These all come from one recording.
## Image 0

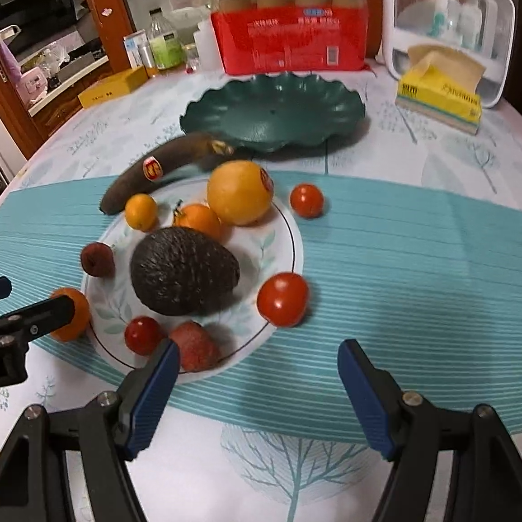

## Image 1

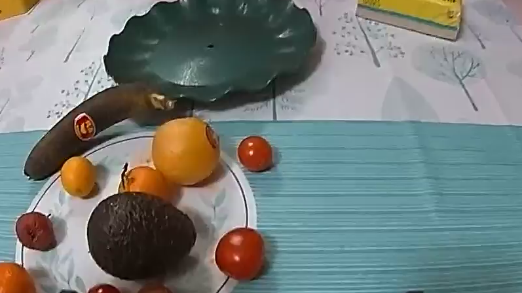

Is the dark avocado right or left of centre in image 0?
Left.

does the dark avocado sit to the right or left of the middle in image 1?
Left.

